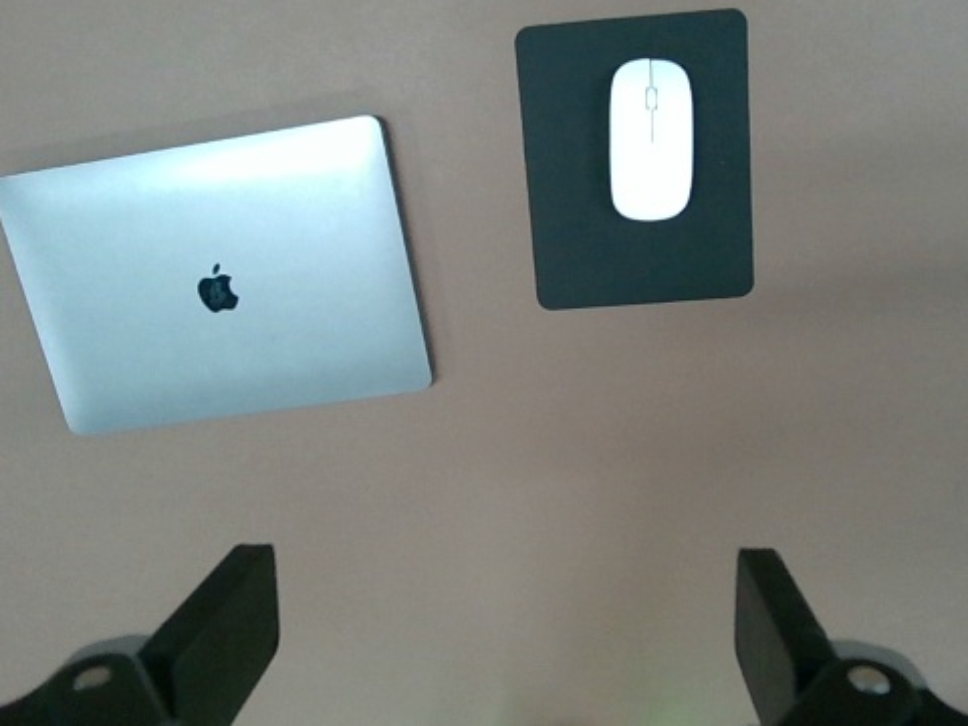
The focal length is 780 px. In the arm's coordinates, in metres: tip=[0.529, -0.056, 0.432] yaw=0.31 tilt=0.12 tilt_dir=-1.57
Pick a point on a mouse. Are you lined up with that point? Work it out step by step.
Mouse: pixel (650, 87)
Where the gripper would land: (561, 259)
Gap right in the picture ≈ 0.064 m
Gap up in the picture ≈ 0.124 m
Picture right, in the arm's axes = (cos(yaw), sin(yaw)) = (cos(0.31), sin(0.31)) = (0.952, 0.305)
Picture up, in the arm's axes = (-sin(yaw), cos(yaw)) = (-0.305, 0.952)
Move = gap right * picture right + gap up * picture up = 0.064 * (0.952, 0.305) + 0.124 * (-0.305, 0.952) = (0.023, 0.138) m
Goal = tip + move = (0.529, -0.056) + (0.023, 0.138) = (0.552, 0.082) m
Distance to move = sqrt(0.023^2 + 0.138^2) = 0.140 m
Lined up (within 0.02 m)? 0.140 >= 0.02, so no
